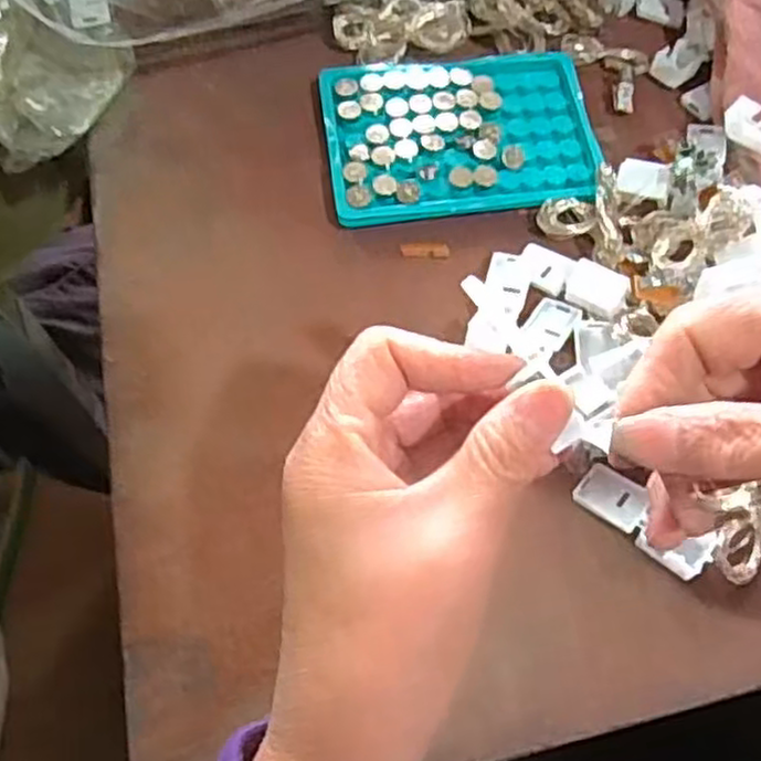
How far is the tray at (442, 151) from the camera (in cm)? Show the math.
Edge pixels: (325, 151), (589, 118)
Real size ~ 13.2 cm
Size in the image = sqrt((589 - 325)**2 + (151 - 118)**2) = 266 px
Focal length ~ 820 px
Distance from the camera = focal length * real size / size in the image = 820 * 13.2 / 266 = 40.7 cm
